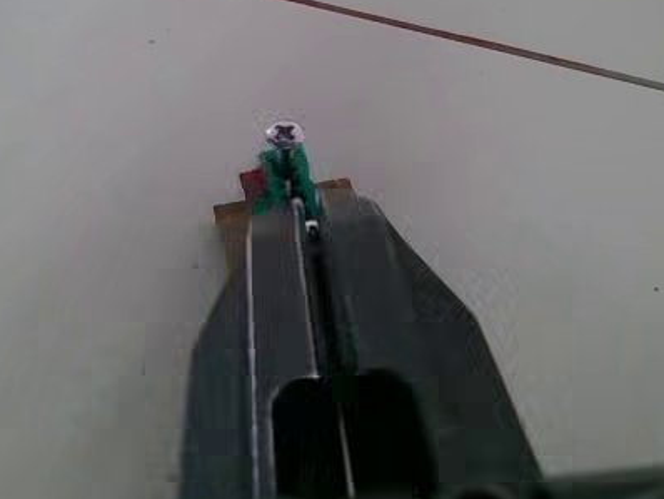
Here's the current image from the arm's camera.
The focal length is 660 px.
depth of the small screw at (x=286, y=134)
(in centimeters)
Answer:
Approx. 10.3 cm
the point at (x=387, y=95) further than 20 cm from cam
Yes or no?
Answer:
No
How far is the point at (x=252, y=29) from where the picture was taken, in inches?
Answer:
Approx. 6.0 in
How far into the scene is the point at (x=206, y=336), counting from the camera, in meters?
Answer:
Approx. 0.070 m
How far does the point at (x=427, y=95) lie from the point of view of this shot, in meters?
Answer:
Approx. 0.145 m
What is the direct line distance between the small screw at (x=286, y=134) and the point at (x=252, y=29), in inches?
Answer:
Approx. 2.4 in
